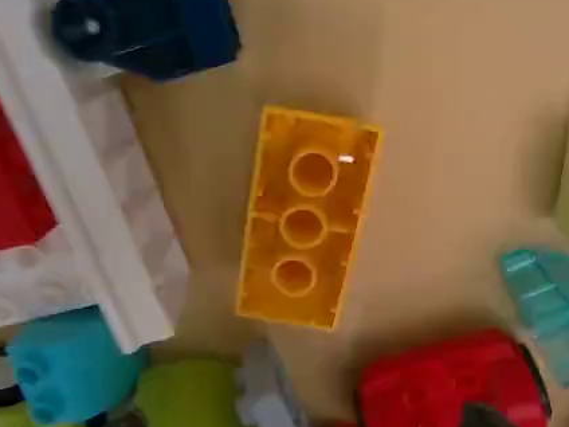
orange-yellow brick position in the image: (x=305, y=219)
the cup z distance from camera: no cup in this image
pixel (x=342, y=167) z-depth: 14.5 cm
